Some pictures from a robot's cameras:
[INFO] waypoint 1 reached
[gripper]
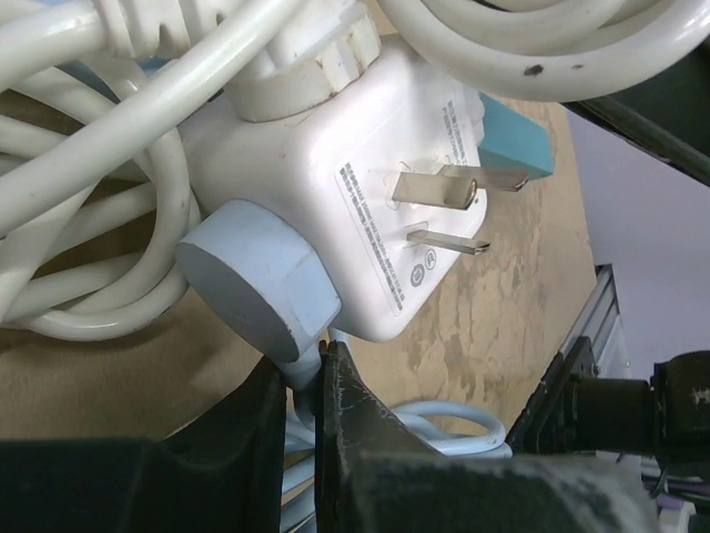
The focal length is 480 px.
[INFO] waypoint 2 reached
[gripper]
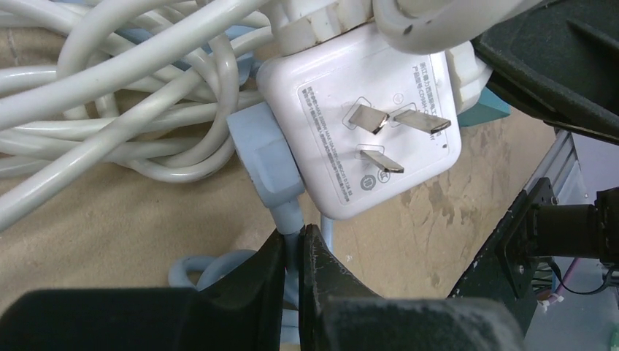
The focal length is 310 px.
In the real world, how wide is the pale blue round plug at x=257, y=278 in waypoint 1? 0.033 metres
